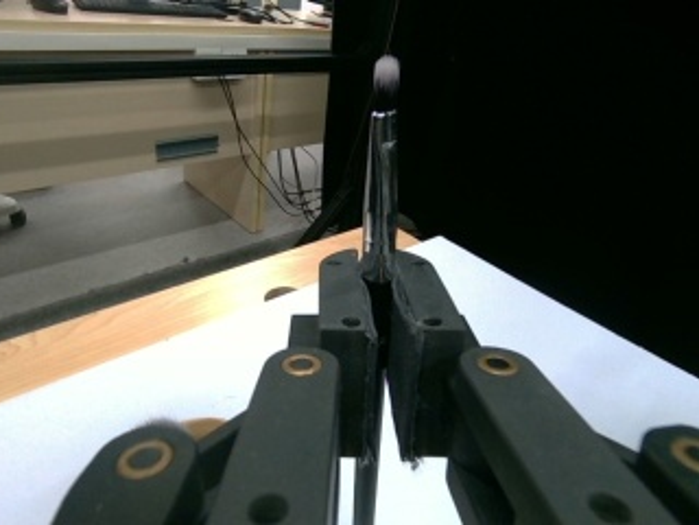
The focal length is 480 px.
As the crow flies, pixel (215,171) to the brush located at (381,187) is 194 centimeters.
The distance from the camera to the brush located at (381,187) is 9 centimeters.
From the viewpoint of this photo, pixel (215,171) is 191 centimeters away.
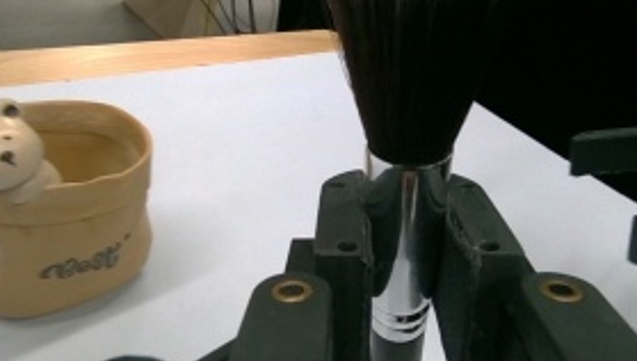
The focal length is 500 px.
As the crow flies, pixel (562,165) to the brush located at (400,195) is 49 centimeters.
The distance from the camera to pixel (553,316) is 6 centimeters.
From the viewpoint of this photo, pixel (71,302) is 24 centimeters away.
